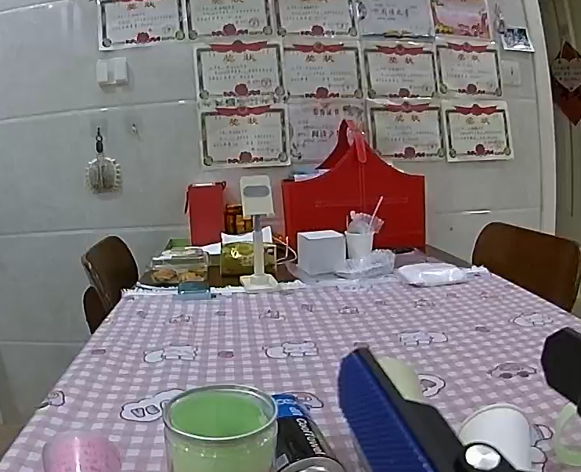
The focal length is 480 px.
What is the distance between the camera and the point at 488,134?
1.581m

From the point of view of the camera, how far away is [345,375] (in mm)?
117

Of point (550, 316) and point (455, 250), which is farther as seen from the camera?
point (455, 250)

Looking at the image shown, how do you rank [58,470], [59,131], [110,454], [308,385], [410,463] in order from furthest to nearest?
[59,131], [308,385], [110,454], [58,470], [410,463]

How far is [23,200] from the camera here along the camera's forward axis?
140.6 centimetres

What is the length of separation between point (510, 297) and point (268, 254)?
548mm

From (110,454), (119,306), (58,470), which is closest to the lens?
(58,470)

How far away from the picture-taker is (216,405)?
0.289m

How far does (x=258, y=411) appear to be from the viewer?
0.284 m

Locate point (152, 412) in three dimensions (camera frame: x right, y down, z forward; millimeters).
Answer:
(-147, 201, 502)

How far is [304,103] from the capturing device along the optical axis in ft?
4.869

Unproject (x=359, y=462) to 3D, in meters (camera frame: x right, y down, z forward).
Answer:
(0.075, 0.210, 0.420)

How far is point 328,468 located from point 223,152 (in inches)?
48.96

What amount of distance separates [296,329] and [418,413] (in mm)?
689

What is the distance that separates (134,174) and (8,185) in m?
0.441

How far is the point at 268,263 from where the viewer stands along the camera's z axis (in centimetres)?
110.8

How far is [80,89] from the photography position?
1.380 meters

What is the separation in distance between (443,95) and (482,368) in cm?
116.5

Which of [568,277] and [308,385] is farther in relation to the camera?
[568,277]

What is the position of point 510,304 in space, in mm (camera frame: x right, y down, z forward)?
(422, 126, 841)

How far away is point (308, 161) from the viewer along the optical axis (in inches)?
59.54

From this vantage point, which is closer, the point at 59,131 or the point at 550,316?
the point at 550,316

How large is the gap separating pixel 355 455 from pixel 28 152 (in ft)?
4.610
